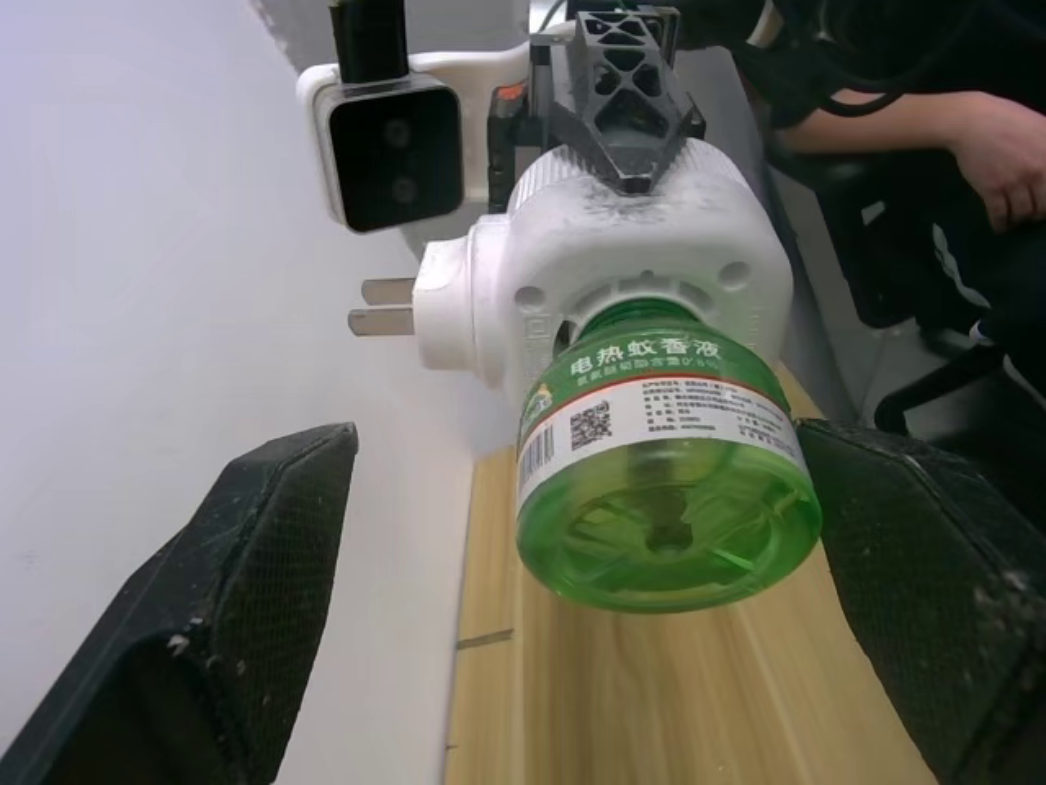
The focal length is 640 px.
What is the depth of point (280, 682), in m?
0.07
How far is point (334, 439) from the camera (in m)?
0.09
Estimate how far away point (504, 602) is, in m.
0.47
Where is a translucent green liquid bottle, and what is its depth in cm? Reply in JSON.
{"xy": [666, 499], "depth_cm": 8.4}
